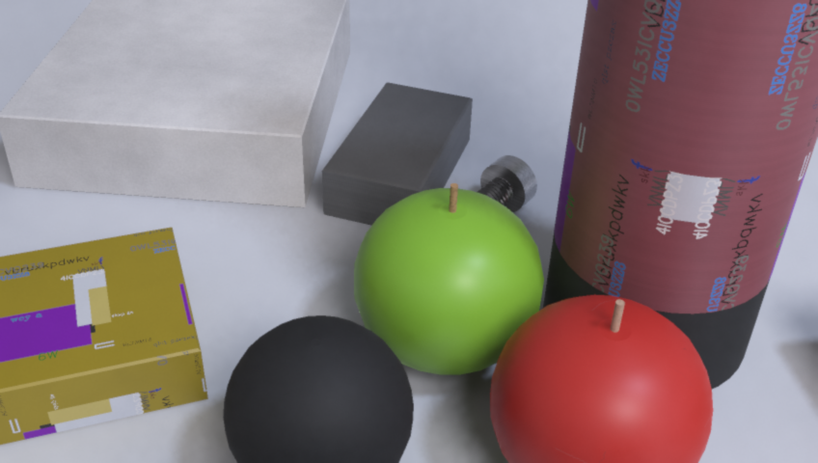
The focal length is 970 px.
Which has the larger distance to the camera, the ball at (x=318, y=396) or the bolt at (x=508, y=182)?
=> bolt
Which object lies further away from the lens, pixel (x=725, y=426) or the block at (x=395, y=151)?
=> block at (x=395, y=151)
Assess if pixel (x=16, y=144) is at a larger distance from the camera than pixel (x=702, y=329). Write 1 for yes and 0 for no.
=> 1
